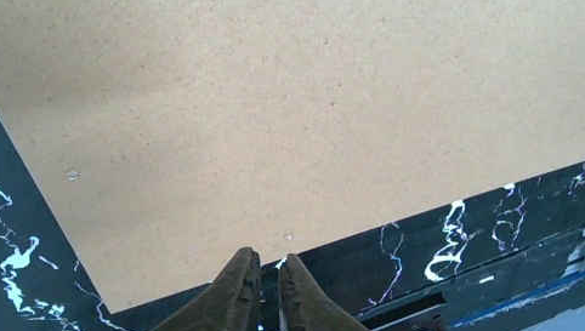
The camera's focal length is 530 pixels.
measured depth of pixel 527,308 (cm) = 42
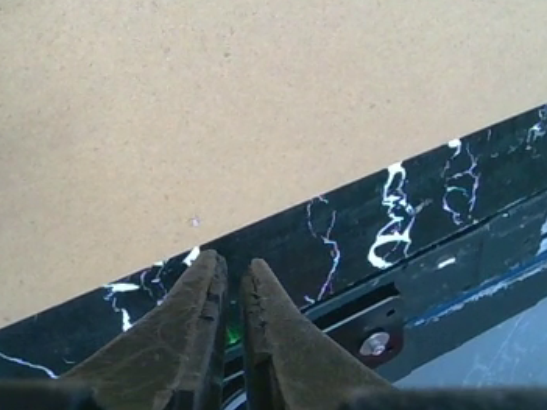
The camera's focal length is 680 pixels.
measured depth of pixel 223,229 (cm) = 29
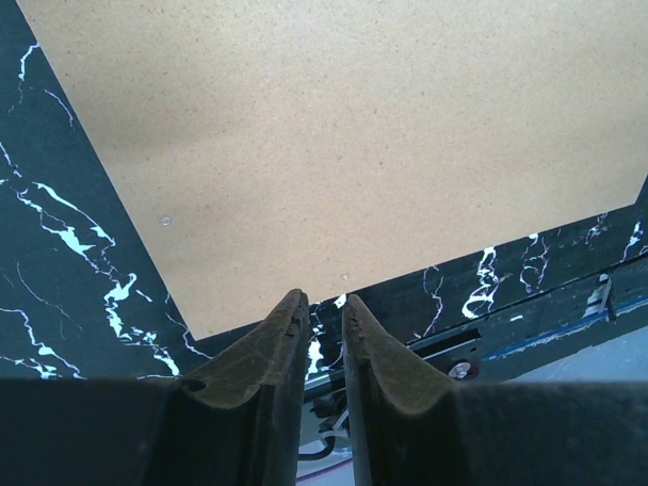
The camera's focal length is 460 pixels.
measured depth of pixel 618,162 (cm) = 28
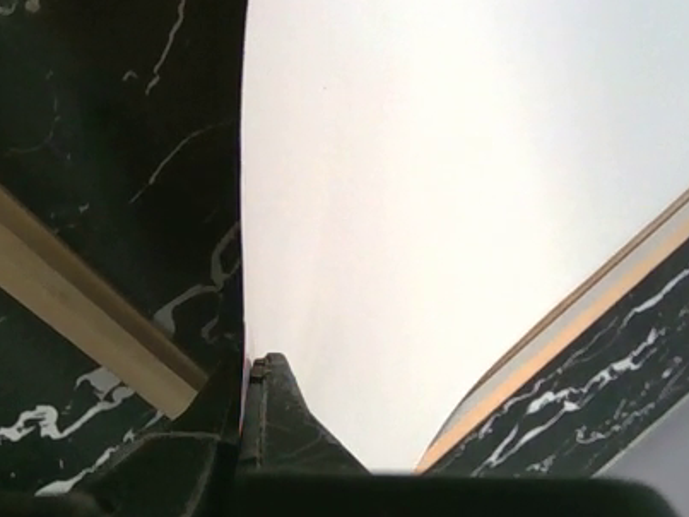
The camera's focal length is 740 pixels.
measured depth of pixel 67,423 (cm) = 28
